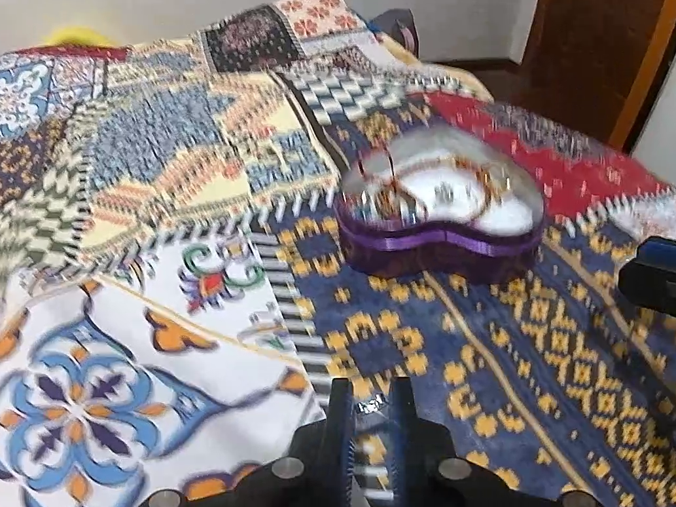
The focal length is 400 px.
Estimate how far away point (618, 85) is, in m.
1.404
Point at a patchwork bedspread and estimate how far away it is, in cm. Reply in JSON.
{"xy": [138, 303], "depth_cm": 17.6}
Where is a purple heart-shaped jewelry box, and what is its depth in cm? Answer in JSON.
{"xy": [400, 226], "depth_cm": 17.4}
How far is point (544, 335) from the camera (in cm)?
17.0
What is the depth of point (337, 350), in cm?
16.8
